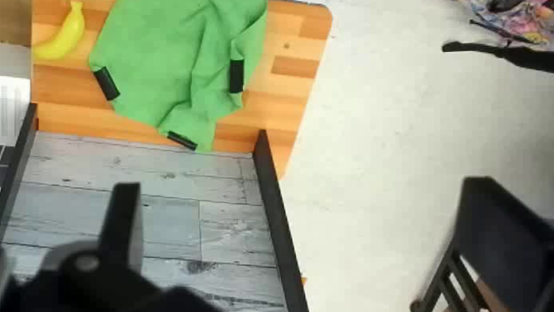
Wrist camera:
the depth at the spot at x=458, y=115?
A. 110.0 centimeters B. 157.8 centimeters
B. 157.8 centimeters
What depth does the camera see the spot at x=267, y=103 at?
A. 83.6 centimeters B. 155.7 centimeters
A. 83.6 centimeters
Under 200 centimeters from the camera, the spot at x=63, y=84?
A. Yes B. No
A. Yes
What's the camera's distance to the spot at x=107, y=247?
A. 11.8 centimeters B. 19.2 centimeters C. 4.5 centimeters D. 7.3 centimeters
A. 11.8 centimeters
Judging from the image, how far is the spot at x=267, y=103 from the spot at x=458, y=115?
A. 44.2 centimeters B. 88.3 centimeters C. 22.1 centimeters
B. 88.3 centimeters
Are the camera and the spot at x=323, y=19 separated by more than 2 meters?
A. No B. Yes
A. No
